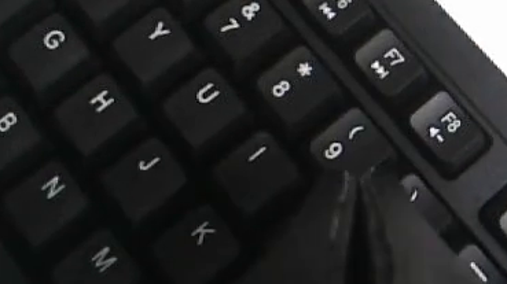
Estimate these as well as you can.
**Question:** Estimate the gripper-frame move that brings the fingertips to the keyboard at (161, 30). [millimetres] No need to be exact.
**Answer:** Looks like 44 mm left, 26 mm up and 49 mm forward.

